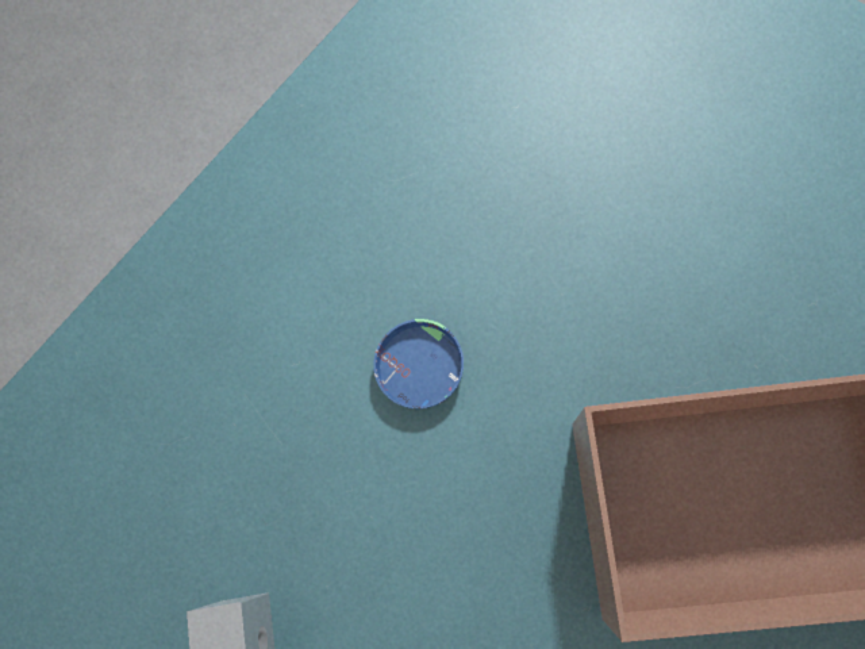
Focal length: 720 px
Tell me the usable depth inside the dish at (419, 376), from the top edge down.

9 millimeters.

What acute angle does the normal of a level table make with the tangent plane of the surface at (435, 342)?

90 deg.

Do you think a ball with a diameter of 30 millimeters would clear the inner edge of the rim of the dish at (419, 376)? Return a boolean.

True

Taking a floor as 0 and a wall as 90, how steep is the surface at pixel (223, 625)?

0 deg.

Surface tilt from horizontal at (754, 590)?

0 deg.

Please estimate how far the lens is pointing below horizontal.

74 deg.

